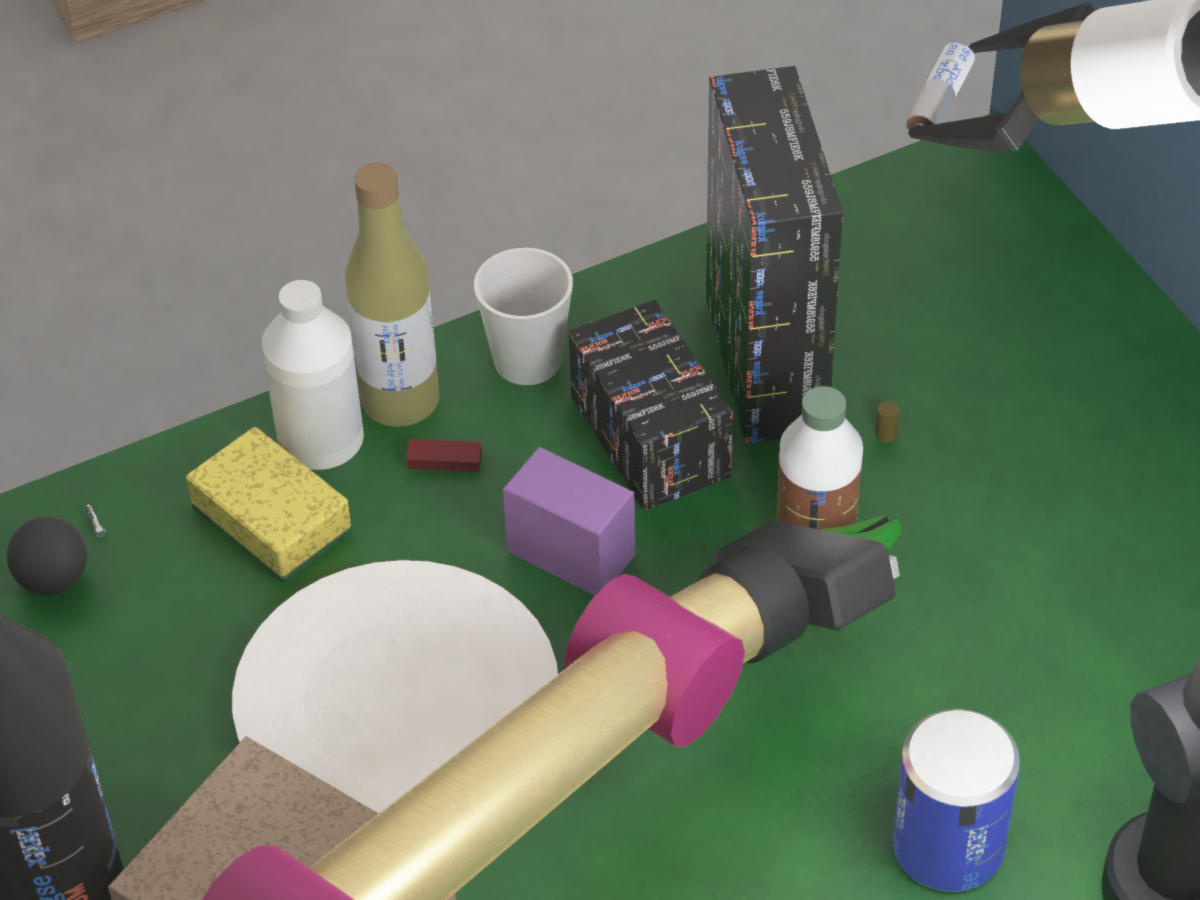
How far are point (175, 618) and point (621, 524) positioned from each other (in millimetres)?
326

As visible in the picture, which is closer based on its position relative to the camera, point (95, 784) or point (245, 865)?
point (245, 865)

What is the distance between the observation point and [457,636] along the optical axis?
76.67 inches

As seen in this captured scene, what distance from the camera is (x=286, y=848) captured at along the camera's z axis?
5.703 feet

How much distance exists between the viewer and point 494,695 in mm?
1913

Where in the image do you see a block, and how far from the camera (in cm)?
[444,455], 204.9 cm

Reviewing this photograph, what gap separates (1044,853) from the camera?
1827 millimetres

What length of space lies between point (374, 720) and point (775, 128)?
1.647 ft

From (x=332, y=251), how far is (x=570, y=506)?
4.053 ft

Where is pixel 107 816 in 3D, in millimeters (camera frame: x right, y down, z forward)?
(-316, 235, 1767)

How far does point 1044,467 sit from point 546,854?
0.493 m

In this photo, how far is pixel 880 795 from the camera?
6.100 feet

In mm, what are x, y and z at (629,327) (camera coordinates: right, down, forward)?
(22, -91, 2042)

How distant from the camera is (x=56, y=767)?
65.48 inches

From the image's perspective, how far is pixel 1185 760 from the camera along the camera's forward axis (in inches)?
63.86

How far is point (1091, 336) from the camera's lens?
2129mm

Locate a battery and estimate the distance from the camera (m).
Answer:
[941, 86], 1.746 m

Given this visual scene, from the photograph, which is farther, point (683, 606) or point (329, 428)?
point (329, 428)

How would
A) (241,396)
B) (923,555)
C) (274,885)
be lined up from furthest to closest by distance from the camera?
(241,396), (923,555), (274,885)
